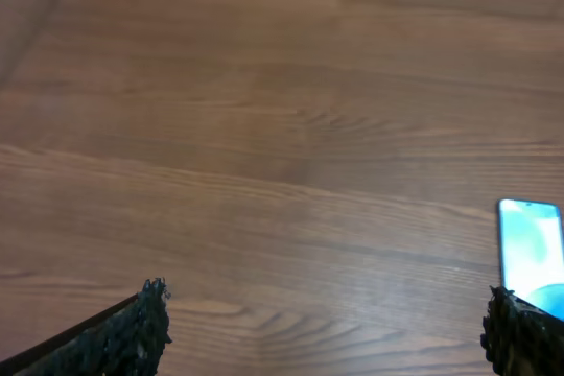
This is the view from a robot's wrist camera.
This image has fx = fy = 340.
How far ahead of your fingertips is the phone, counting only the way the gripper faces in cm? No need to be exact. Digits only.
26

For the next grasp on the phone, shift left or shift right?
right

